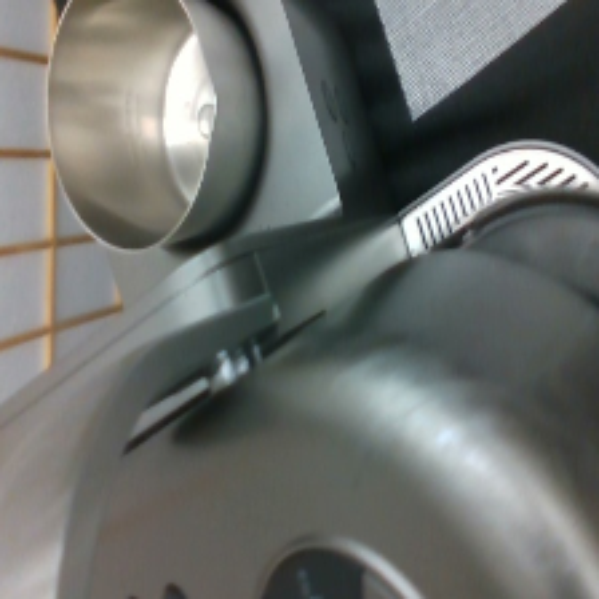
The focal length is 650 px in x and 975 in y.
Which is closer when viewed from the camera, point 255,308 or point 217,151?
point 255,308

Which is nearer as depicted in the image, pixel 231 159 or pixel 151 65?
pixel 231 159

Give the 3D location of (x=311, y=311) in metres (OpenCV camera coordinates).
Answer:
(0.001, 0.003, 0.264)

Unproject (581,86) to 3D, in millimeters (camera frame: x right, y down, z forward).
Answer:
(169, -88, 412)

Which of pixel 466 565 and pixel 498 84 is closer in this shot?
pixel 466 565

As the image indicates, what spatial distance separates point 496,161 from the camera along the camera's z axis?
16.23 inches

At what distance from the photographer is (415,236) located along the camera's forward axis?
0.434 m

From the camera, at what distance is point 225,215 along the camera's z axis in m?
0.342

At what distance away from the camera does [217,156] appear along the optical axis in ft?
1.006

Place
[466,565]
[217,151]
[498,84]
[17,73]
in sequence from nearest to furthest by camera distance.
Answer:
[466,565], [217,151], [498,84], [17,73]

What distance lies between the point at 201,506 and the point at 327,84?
0.232 metres

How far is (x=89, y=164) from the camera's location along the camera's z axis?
34.6cm

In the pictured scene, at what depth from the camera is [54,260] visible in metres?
0.734

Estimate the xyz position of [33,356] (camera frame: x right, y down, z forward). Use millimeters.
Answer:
(-293, 40, 706)

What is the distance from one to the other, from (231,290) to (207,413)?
1.54 inches

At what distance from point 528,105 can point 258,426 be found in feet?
1.032

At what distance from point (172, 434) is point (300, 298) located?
0.077m

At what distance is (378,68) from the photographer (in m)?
0.454

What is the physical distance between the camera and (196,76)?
0.381m

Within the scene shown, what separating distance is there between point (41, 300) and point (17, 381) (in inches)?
2.49

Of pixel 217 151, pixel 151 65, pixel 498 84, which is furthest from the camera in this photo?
pixel 498 84

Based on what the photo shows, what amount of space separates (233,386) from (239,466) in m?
0.020

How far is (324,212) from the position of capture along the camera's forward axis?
33.5 cm
